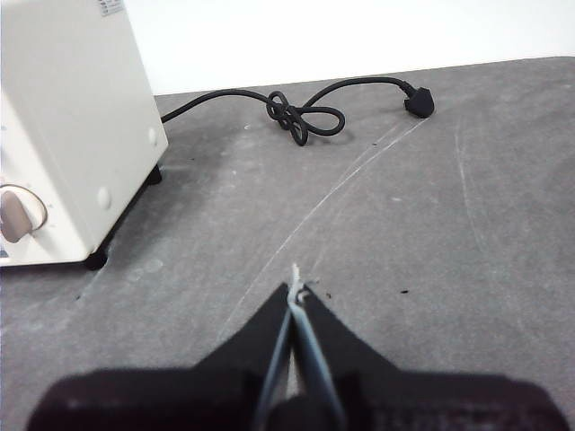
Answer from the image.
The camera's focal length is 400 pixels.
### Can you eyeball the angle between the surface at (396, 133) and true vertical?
90°.

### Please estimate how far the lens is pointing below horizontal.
34°.

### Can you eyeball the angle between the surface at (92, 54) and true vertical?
0°.

